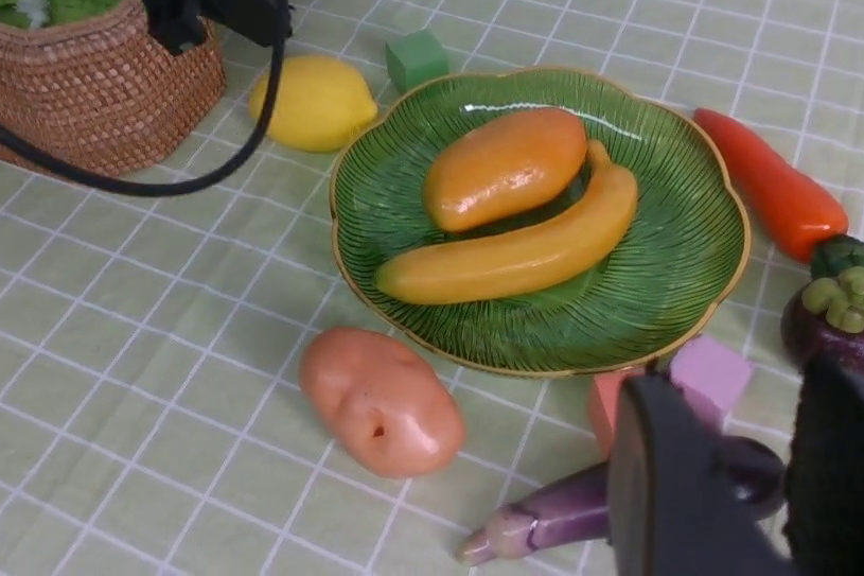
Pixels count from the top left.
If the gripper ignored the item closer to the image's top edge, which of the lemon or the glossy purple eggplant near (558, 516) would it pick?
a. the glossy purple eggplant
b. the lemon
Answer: a.
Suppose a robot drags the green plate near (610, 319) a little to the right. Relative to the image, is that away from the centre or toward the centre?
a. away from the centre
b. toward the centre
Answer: a.
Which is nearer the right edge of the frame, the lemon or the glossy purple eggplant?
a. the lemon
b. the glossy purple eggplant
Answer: b.
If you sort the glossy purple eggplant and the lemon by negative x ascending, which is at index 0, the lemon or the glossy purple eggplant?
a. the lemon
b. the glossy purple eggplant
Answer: b.
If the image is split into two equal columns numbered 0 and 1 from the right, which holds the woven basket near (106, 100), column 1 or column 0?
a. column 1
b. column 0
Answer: a.
